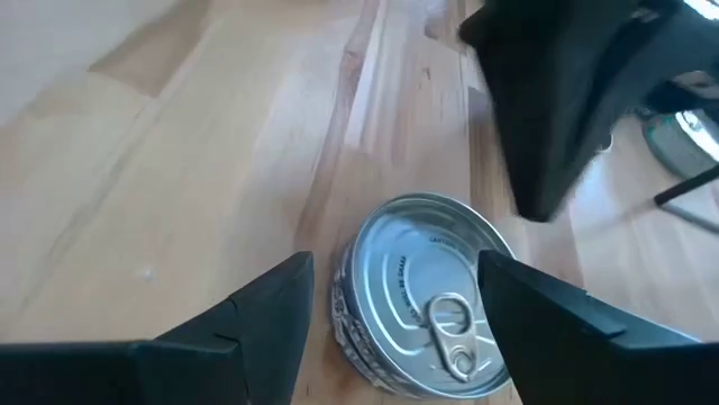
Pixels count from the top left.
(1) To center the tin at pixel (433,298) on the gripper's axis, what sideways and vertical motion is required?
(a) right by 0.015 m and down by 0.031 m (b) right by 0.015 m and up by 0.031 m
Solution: (a) right by 0.015 m and down by 0.031 m
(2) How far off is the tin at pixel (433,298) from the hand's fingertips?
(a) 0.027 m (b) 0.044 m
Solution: (b) 0.044 m
